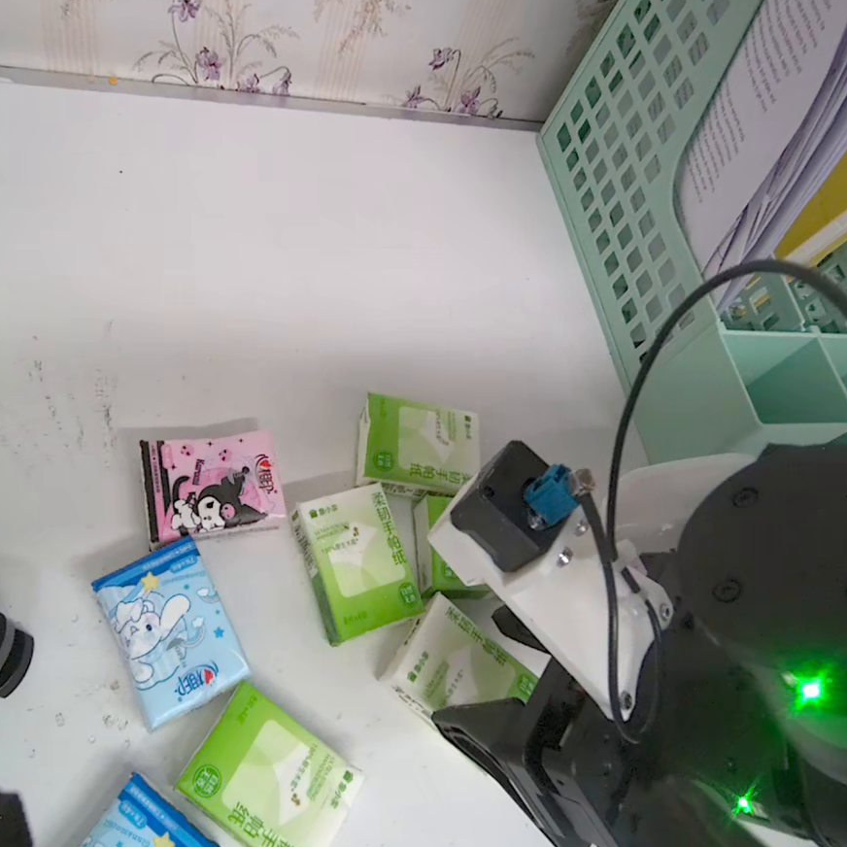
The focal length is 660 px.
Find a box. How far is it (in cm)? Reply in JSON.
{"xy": [347, 536], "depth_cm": 36.0}
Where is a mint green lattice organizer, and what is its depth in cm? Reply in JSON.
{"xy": [638, 99], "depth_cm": 48.1}
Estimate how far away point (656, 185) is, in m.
0.467
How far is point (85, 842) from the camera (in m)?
0.282
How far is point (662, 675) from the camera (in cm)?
24.5
